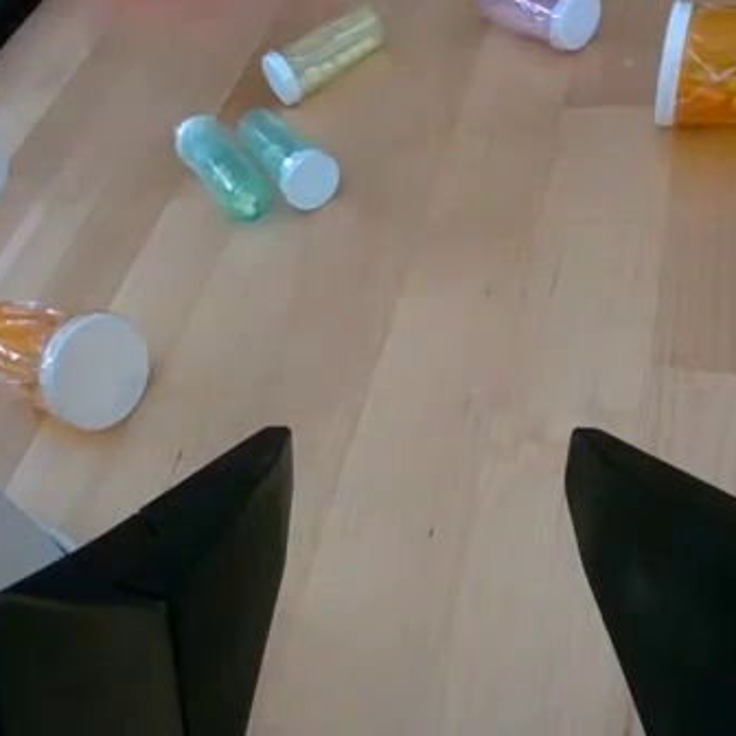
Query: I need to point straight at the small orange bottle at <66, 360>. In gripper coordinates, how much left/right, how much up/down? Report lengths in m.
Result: left 0.122 m and down 0.039 m
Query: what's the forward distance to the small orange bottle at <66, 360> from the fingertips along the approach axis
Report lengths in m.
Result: 0.151 m
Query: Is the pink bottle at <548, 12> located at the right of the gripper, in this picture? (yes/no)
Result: yes
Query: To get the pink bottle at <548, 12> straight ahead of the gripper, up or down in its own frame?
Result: up
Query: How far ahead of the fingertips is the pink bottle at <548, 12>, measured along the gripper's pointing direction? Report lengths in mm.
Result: 273 mm
